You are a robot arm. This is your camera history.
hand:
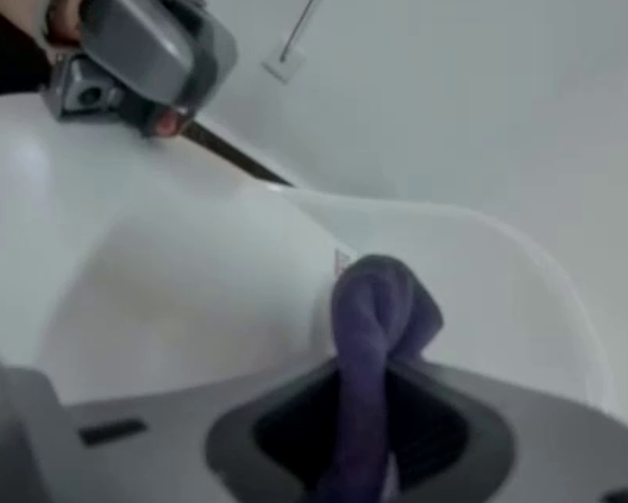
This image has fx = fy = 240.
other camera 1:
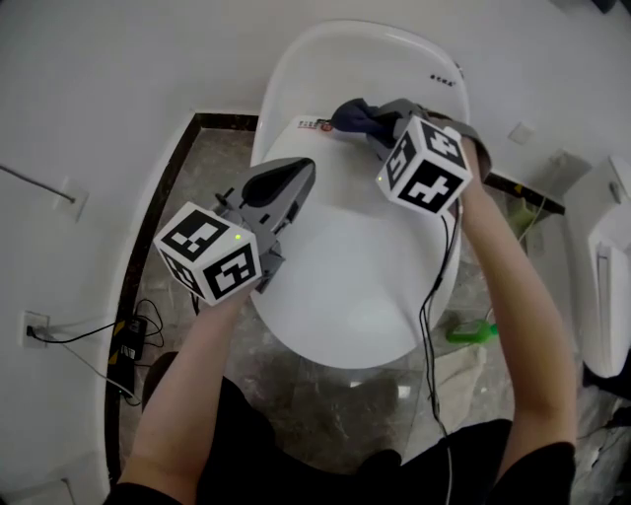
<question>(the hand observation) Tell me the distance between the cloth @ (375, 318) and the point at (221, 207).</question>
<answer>Between the cloth @ (375, 318) and the point at (221, 207), the distance is 5.1in.</answer>
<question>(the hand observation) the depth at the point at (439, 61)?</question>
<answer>The point at (439, 61) has a depth from the camera of 16.6in.</answer>
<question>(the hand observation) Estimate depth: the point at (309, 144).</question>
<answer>From where the picture was taken, the point at (309, 144) is about 26.2in away.</answer>
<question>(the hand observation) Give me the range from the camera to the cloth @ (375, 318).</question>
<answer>The cloth @ (375, 318) lies at roughly 4.0in from the camera.</answer>
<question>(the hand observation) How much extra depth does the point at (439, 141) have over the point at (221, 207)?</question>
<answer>Depth-wise, the point at (439, 141) exceeds the point at (221, 207) by 15.3in.</answer>
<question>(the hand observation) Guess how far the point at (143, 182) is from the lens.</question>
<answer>The camera is separated from the point at (143, 182) by 5.4in.</answer>
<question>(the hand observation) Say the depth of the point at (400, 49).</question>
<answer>From the lens, the point at (400, 49) is about 17.0in away.</answer>
